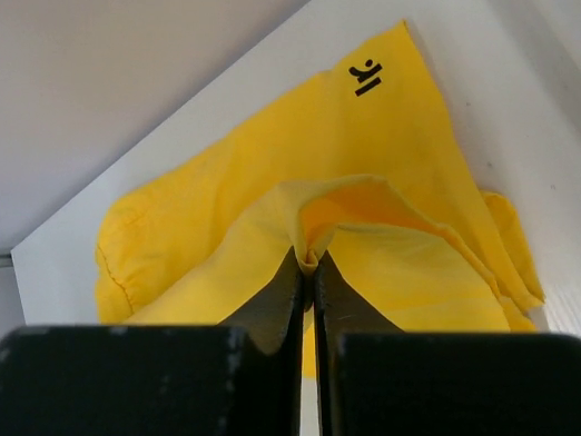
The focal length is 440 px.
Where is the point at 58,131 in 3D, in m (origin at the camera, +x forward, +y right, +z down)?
(0.494, -0.269, -0.100)

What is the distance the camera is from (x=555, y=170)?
320mm

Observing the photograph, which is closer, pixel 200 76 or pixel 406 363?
pixel 406 363

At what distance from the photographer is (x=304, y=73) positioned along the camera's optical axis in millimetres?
452

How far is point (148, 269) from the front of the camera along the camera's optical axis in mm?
541

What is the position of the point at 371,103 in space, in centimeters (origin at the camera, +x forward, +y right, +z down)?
(39.2, 7.5, -10.8)

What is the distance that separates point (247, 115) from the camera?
490 mm

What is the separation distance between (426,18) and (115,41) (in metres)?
0.289

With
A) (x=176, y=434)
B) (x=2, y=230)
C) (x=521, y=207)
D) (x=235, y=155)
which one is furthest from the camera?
(x=2, y=230)

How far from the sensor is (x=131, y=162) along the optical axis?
1.991ft

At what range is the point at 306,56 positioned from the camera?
1.475 ft

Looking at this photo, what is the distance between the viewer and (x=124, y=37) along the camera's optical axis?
390mm

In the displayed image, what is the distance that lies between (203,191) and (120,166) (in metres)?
0.191

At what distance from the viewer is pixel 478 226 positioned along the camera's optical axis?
334mm

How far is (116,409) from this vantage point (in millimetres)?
34

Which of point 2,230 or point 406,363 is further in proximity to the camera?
point 2,230

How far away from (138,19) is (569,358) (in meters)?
0.422

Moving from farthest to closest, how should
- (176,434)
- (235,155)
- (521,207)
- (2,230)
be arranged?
(2,230) → (235,155) → (521,207) → (176,434)

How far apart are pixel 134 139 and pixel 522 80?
46.0 centimetres

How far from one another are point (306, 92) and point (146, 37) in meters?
0.161

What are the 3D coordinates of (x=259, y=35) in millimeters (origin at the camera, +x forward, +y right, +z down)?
(451, -33, -197)

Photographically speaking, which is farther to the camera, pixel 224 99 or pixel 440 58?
pixel 224 99

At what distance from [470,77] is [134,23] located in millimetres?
302
